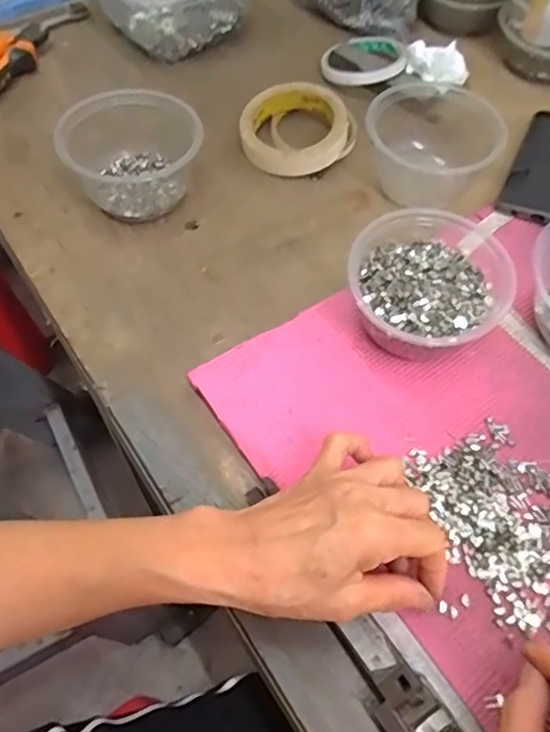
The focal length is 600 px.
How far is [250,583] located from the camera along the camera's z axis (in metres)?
0.30

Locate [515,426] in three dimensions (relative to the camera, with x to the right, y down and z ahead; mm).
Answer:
(167, 42, 417)

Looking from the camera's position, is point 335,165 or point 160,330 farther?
point 335,165

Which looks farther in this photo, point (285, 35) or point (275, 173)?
point (285, 35)

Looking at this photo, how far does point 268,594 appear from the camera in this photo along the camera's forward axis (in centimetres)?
30.0

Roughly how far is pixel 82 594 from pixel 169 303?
0.781ft

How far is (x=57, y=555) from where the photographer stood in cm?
31.7

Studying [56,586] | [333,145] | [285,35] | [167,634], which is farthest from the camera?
[167,634]

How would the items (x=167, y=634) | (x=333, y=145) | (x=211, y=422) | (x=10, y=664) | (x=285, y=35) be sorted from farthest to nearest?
(x=167, y=634) > (x=10, y=664) > (x=285, y=35) > (x=333, y=145) > (x=211, y=422)

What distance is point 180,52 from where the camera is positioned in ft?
2.09

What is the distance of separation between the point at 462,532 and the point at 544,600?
5.9 centimetres

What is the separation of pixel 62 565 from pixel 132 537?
0.122 ft

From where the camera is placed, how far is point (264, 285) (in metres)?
0.49

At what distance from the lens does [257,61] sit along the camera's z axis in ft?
2.08

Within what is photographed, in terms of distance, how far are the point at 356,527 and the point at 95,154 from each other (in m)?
0.40

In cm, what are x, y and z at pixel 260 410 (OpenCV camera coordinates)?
(-1.0, 3.1, 41.8)

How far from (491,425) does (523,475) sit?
1.55 inches

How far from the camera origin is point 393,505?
0.33 meters

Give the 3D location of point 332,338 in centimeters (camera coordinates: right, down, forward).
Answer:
(4.3, -2.1, 45.2)

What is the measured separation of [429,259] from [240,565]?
26.0cm

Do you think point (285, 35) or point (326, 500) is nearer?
point (326, 500)

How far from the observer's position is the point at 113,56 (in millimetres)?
621

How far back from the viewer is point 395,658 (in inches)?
12.95
